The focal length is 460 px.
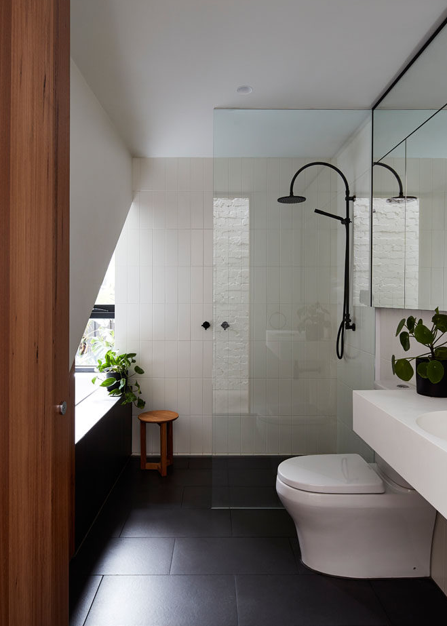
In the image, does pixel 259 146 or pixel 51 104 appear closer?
pixel 51 104

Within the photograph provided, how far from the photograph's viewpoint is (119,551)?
2331mm

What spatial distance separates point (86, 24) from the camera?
195 centimetres

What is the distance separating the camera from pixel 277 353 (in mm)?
2739

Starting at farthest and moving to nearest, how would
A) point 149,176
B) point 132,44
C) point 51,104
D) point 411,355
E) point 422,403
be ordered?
1. point 149,176
2. point 411,355
3. point 132,44
4. point 422,403
5. point 51,104

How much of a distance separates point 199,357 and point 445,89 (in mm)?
2519

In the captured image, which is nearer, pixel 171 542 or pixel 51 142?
pixel 51 142

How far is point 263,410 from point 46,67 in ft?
6.90

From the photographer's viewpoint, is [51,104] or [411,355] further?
[411,355]

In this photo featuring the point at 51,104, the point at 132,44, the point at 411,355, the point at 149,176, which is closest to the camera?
the point at 51,104

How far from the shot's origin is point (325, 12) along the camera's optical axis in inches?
72.8

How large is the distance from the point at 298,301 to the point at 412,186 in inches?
33.7

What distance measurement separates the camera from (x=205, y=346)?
12.4 feet

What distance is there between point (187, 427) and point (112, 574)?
1.68m

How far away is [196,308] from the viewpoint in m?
3.77

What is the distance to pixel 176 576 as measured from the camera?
6.96 feet

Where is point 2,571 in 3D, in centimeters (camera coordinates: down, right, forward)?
(52, -44, 92)

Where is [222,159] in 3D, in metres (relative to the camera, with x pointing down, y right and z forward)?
(-0.91, 0.00, 2.76)

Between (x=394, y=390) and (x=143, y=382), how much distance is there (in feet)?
7.41

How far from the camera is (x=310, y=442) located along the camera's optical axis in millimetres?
2730

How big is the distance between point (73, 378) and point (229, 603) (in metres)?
1.29

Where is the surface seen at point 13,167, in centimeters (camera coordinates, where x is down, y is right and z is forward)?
(-30, -44, 97)

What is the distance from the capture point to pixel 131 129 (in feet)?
10.3
